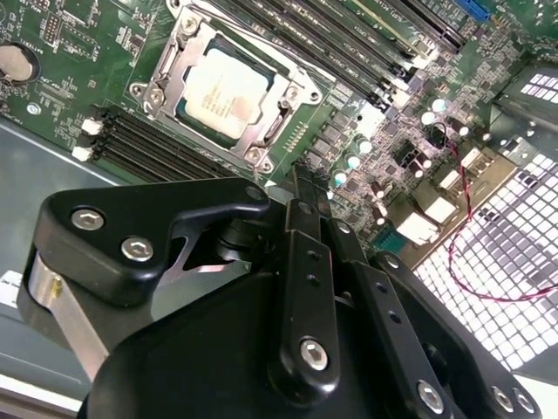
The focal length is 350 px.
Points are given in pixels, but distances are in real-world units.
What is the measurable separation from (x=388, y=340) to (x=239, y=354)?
0.105 feet

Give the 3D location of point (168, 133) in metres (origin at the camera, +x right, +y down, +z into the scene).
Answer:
(-0.071, -0.049, 0.225)

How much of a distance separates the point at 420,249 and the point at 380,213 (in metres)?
0.036

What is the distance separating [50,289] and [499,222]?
0.210 meters

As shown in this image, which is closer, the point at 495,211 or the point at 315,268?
the point at 315,268

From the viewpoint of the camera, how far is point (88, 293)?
0.070 metres

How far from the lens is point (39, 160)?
21.6 cm

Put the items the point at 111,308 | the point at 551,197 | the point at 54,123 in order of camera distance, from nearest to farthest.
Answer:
the point at 111,308 < the point at 551,197 < the point at 54,123

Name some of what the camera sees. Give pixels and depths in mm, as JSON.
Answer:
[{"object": "cpu cover", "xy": [167, 79], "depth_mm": 205}]

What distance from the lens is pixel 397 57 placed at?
0.646ft

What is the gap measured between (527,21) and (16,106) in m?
0.291

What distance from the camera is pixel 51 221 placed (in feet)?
0.223

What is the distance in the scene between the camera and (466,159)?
0.709ft

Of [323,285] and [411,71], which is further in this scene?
[411,71]

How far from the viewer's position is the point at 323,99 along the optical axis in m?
0.213

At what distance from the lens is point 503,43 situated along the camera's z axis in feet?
0.646

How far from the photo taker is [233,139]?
0.221 m

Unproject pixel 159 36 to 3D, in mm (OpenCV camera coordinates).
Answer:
(-68, -98, 197)
